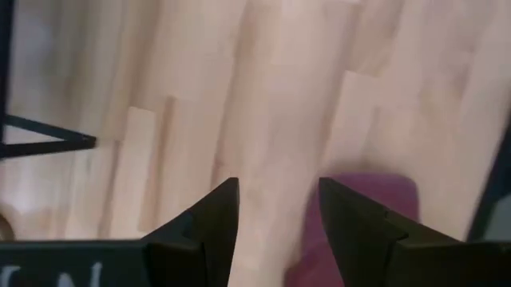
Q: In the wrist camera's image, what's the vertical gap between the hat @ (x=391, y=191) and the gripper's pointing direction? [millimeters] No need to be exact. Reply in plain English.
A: I'd say 95 millimetres down.
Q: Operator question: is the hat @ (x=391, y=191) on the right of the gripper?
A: yes
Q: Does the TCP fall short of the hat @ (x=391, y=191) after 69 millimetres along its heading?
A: yes
